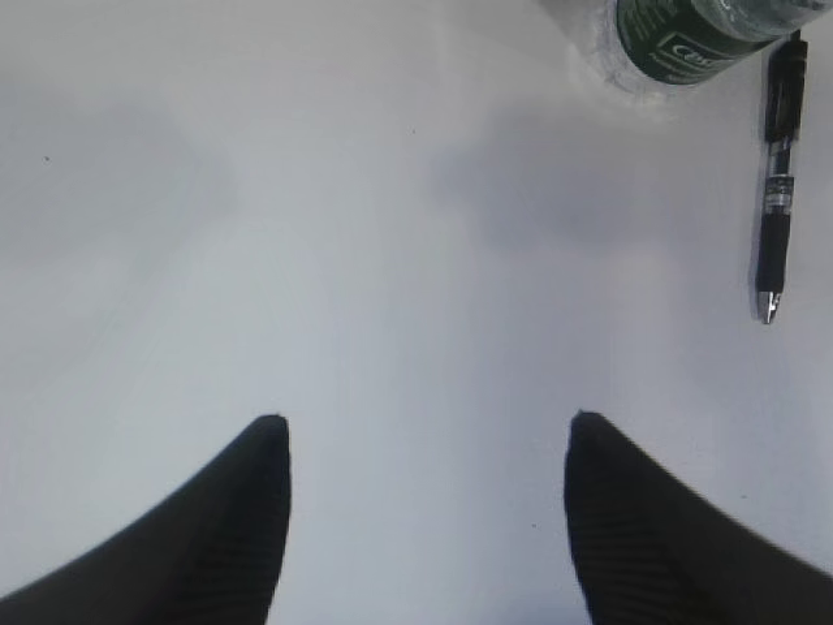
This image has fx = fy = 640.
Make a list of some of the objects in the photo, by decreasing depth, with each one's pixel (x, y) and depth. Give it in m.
- black pen: [788, 65], 0.314 m
- clear plastic bottle: [647, 48], 0.272 m

